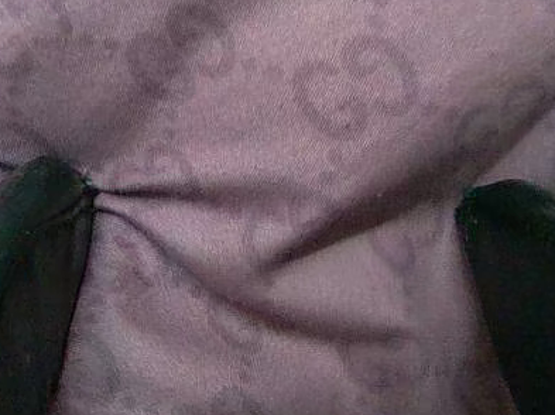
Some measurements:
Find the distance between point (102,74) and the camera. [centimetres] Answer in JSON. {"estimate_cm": 8.1}
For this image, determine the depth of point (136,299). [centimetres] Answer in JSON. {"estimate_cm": 9.0}
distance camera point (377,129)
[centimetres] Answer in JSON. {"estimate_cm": 8.5}
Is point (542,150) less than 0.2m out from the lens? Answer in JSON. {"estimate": true}
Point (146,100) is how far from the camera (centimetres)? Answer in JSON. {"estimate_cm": 8.5}
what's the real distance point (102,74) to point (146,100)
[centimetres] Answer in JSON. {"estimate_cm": 0.8}
